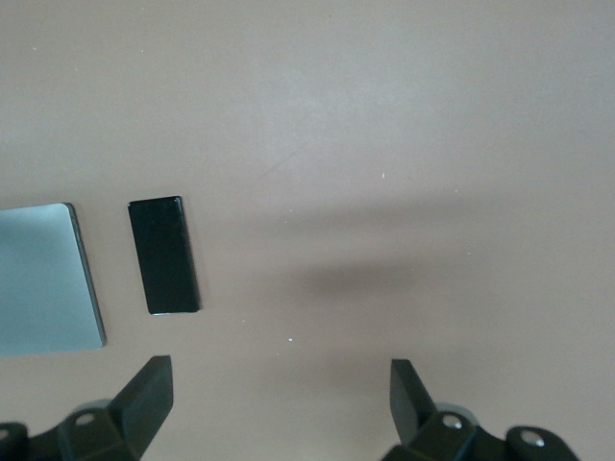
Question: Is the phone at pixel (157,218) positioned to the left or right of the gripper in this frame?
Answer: Left

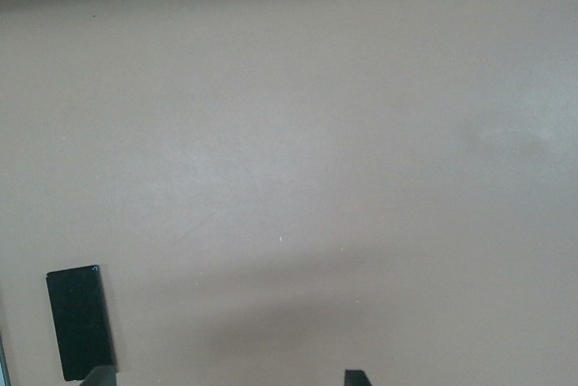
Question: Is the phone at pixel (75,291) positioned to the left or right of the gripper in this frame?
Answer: Left

